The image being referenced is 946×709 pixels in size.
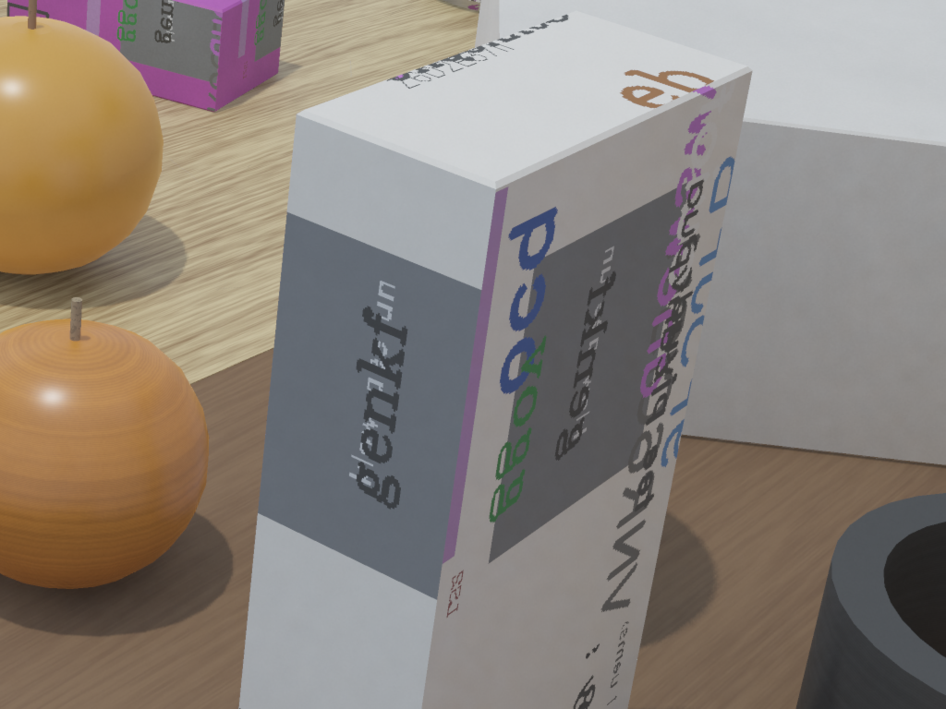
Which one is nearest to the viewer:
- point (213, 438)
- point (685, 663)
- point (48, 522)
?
point (48, 522)

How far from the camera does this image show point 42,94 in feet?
2.051

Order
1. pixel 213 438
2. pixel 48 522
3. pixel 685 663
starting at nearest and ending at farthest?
pixel 48 522 → pixel 685 663 → pixel 213 438

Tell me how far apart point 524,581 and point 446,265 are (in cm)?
7.8

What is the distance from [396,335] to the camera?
0.355 metres

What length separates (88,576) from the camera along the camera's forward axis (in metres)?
0.502

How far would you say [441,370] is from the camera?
1.156 feet

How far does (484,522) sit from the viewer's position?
374mm

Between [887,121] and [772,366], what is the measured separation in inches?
3.02

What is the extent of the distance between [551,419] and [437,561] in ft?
0.115

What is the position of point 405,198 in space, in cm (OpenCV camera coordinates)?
(-1.1, -2.5, 34.5)

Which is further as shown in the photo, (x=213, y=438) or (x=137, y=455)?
(x=213, y=438)

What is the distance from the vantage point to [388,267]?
352 millimetres

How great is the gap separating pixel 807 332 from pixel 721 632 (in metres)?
0.111

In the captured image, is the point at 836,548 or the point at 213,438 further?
the point at 213,438

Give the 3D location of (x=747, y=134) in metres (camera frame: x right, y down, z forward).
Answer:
(0.075, -0.060, 0.586)

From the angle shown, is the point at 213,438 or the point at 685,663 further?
the point at 213,438

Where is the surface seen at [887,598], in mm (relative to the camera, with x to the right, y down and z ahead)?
(91, 53, 472)

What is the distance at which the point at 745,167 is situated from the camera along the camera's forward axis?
590 millimetres

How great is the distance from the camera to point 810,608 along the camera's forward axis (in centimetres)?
55.5

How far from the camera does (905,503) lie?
0.511 metres

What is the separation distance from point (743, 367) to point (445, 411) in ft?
0.905
